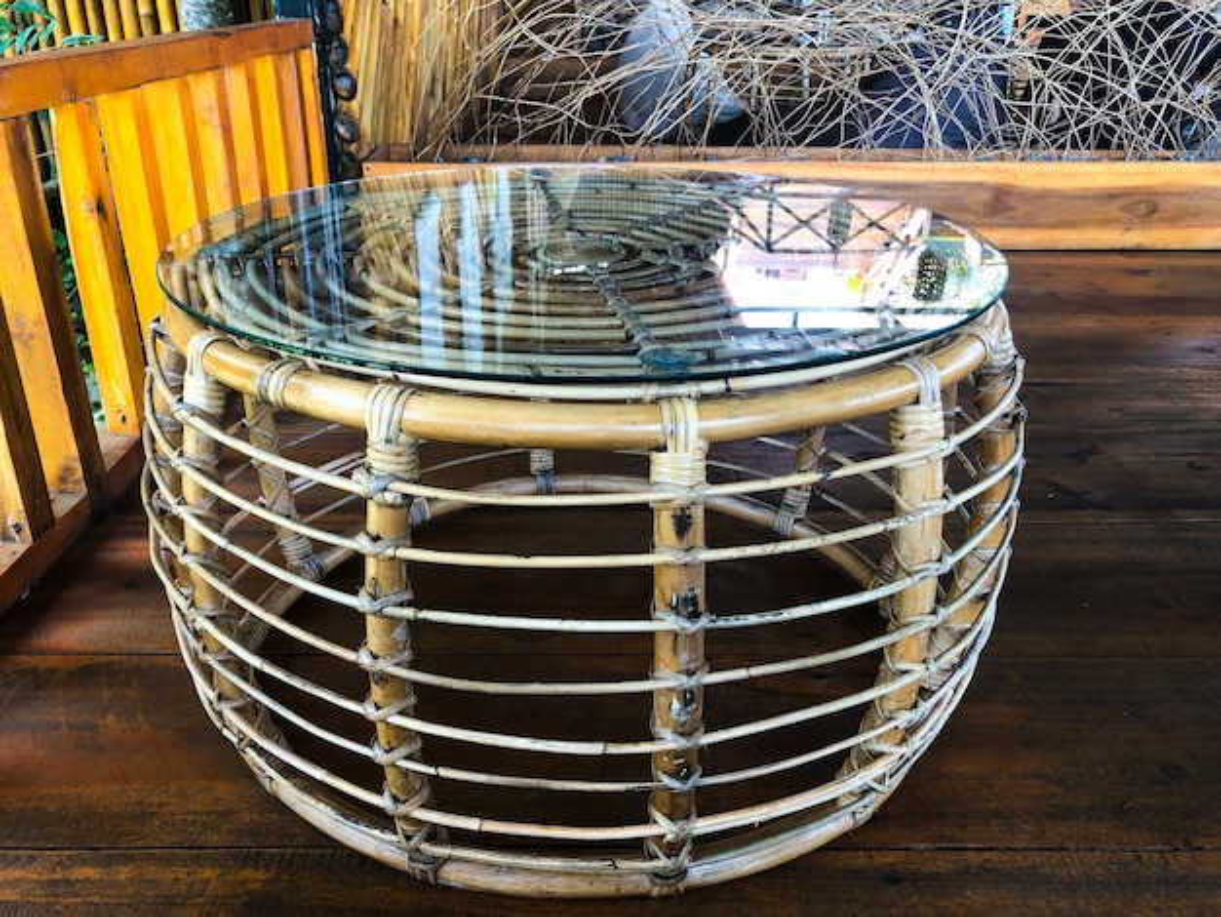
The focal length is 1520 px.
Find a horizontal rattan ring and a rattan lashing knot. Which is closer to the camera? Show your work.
Horizontal rattan ring: at (603, 414), depth ≈ 109.9 cm
Rattan lashing knot: at (201, 379), depth ≈ 122.1 cm
Depths: 109.9 < 122.1
Closer: horizontal rattan ring
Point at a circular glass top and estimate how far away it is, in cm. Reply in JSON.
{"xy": [580, 272], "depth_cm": 137.8}
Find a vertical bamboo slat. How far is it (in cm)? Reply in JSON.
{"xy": [102, 266], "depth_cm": 193.8}
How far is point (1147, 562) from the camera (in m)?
1.77
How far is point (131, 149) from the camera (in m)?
1.97
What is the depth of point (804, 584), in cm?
172.4
